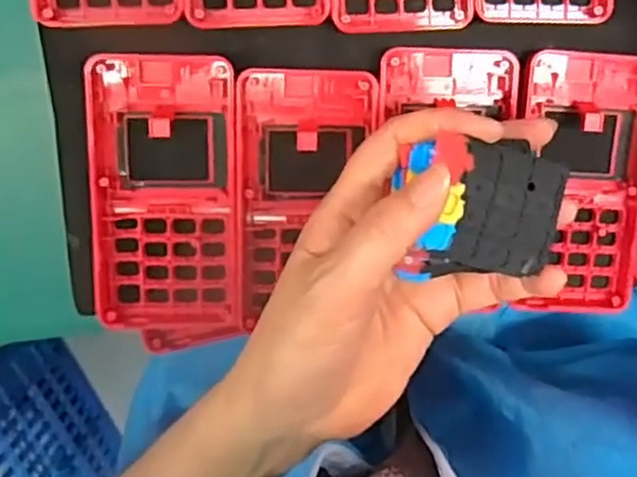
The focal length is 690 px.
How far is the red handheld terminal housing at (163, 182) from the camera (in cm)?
30.4
